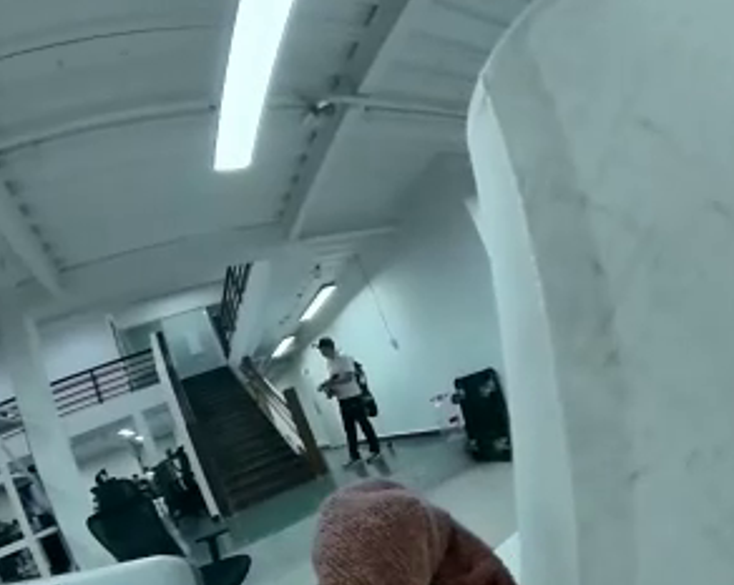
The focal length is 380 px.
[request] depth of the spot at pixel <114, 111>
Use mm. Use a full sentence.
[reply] From the viewpoint of this photo, the spot at pixel <114, 111> is 1819 mm away.
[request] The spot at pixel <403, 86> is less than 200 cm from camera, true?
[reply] nope
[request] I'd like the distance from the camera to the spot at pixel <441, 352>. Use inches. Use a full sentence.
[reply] The range from the camera to the spot at pixel <441, 352> is 151.1 in.
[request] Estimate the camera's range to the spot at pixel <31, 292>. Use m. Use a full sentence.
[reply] The distance from the camera to the spot at pixel <31, 292> is 2.483 m.
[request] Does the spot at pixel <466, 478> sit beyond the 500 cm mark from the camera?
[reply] nope
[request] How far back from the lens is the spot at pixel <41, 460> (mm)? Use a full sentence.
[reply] In this image, the depth of the spot at pixel <41, 460> is roughly 2001 mm.
